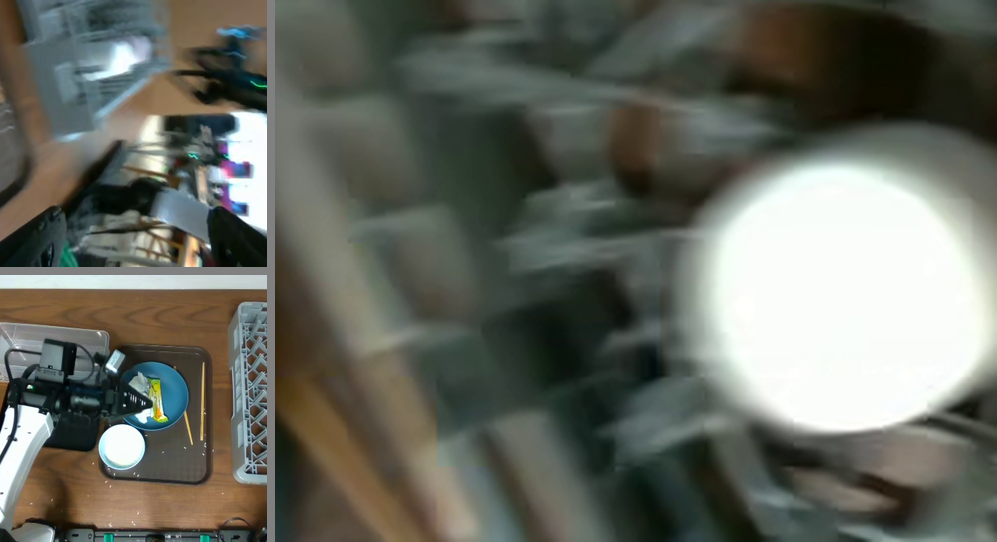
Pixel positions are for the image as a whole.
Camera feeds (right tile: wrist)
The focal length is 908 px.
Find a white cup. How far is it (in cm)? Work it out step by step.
Position in the image: (853, 291)
Opposite edges: (830, 139), (893, 425)
Size in the image = √((893 - 830)² + (425 - 139)²) = 293 px
Real size ≈ 6.1 cm
Depth = focal length × real size / size in the image = 908 × 6.1 / 293 = 18.9 cm
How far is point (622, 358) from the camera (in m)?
0.31
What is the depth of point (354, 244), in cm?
24.9
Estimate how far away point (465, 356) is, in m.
0.26
